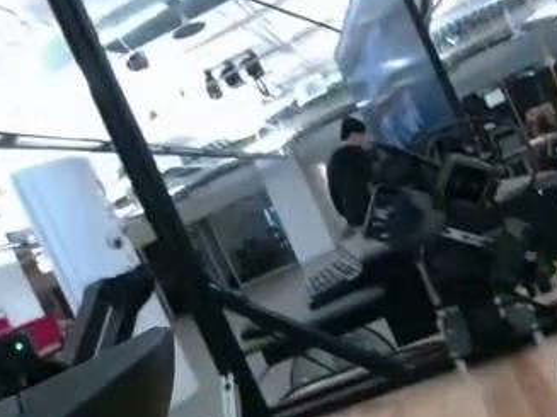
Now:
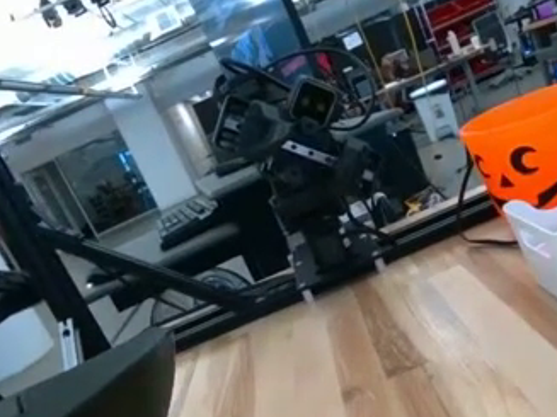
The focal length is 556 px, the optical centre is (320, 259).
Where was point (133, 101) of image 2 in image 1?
[279, 161]
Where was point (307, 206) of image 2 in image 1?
[458, 275]
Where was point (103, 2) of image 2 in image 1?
[258, 75]
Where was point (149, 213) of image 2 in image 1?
[290, 267]
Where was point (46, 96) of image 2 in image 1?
[205, 159]
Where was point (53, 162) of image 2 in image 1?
[206, 218]
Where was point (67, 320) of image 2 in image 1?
[228, 375]
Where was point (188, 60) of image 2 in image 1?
[332, 121]
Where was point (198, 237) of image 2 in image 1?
[346, 297]
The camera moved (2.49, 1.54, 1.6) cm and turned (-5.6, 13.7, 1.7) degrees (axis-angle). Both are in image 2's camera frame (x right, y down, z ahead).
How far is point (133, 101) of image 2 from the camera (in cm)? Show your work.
In image 1: (279, 161)
Lens distortion: small
Corrected for the turn = (279, 161) rotated by (5.6, -13.7, -1.7) degrees = (133, 101)
Shift in x = 133 − 133 = 0 px, too small to triangulate
Depth by eye ≈ 512.8 cm
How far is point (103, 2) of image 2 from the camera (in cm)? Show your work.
In image 1: (258, 75)
Lens distortion: small
Corrected for the turn = (258, 75) rotated by (5.6, -13.7, -1.7) degrees = (104, 3)
Shift in x = 104 − 103 = 1 px, too small to triangulate
Depth by eye ≈ 493.6 cm
